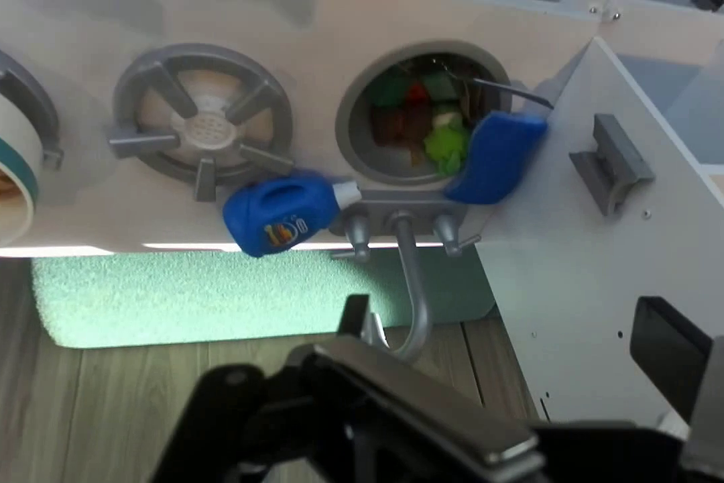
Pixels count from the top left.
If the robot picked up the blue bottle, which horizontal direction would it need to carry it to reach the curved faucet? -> right
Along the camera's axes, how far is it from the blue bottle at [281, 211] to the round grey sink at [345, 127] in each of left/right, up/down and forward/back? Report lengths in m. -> right by 0.055 / up by 0.069 / back by 0.008
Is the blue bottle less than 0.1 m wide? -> yes
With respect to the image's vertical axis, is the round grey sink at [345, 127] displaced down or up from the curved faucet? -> up
